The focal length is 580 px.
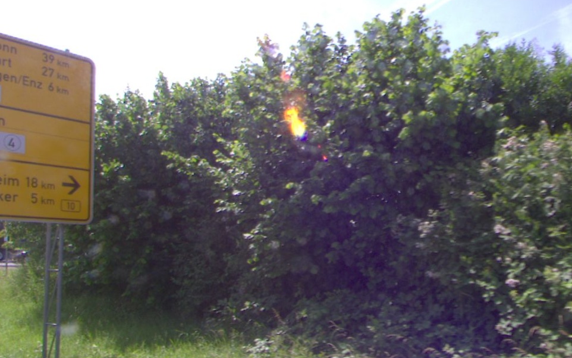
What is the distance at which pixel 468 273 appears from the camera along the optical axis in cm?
628

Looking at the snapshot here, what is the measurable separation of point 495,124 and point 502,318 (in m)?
2.93

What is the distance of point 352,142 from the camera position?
855 centimetres

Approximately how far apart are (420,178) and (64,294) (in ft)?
35.8

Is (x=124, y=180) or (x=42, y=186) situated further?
(x=124, y=180)

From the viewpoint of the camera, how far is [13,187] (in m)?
8.91

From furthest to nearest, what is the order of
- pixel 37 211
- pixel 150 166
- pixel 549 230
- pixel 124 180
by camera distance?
pixel 150 166, pixel 124 180, pixel 37 211, pixel 549 230

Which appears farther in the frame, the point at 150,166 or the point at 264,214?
the point at 150,166

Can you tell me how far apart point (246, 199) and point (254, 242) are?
0.71 m

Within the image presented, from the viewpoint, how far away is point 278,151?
9.32 m

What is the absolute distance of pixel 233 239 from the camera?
11.3 metres

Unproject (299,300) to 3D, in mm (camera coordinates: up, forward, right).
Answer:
(-2080, 10312, 245)

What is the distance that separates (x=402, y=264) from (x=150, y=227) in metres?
5.83

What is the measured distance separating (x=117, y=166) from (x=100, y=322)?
2965 millimetres

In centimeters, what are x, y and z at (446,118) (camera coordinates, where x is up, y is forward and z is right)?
(82, 806, 225)

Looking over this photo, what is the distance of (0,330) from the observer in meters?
11.8

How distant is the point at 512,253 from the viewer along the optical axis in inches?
234

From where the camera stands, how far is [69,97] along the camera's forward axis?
9614 mm

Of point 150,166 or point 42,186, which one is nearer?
point 42,186

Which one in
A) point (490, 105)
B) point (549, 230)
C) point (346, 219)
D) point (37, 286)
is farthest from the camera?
point (37, 286)

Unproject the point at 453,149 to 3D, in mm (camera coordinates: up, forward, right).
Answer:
(388, 7628, 2232)

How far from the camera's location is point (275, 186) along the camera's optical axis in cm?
963

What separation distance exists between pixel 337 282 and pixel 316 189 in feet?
6.92
